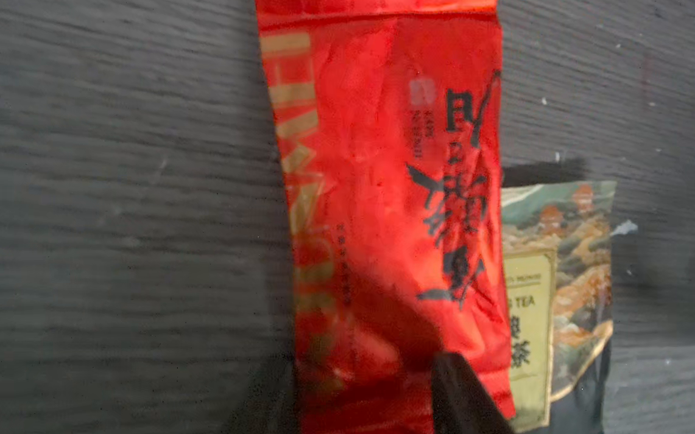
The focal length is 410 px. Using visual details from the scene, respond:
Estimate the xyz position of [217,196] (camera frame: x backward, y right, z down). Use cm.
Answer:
(-9.1, -2.9, -0.5)

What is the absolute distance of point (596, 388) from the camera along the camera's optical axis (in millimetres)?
129

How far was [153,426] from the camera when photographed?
9.5 cm

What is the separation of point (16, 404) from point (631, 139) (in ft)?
0.568

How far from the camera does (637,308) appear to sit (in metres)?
0.144

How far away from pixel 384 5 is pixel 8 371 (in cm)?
9.8

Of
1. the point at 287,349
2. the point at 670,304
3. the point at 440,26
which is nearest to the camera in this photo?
the point at 440,26

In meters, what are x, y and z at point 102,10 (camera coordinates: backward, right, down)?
(-0.076, -0.048, -0.038)

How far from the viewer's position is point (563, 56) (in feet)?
0.381

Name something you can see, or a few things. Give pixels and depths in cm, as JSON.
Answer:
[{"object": "long red tea bag", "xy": [381, 150], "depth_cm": 8.1}]

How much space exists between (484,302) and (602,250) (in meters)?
0.053

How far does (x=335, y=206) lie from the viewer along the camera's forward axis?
0.083 m

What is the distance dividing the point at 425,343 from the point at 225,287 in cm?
4.5

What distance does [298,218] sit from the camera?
83 mm

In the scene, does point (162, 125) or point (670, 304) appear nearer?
point (162, 125)

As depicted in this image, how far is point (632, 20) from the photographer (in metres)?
0.123

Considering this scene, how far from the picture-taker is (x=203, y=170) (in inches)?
3.49

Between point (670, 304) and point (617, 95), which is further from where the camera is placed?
point (670, 304)
